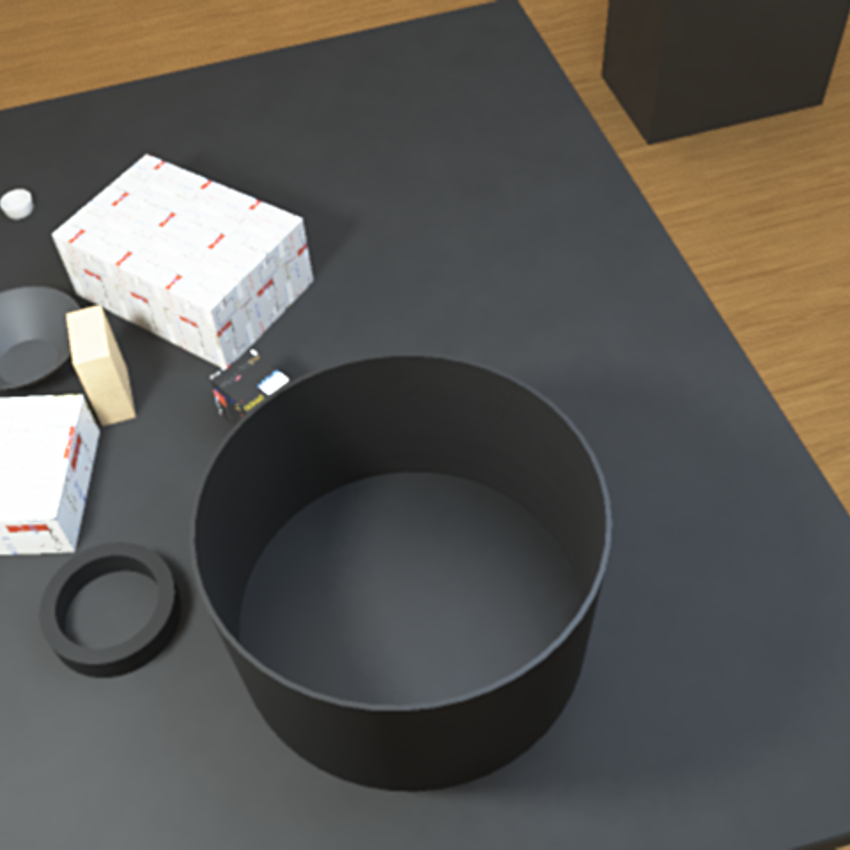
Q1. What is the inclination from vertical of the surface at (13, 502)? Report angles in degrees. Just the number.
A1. 90

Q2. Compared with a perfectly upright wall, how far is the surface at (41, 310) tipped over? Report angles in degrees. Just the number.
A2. 44

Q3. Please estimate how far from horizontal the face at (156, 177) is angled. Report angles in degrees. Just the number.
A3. 0

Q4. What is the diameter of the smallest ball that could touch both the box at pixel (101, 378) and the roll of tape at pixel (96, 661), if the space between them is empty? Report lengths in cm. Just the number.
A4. 13.5

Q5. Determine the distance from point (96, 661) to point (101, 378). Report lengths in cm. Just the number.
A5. 23.6

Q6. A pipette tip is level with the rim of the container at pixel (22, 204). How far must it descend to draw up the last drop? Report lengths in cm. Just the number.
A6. 1.0

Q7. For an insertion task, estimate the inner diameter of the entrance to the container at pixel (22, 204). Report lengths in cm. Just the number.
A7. 2.8

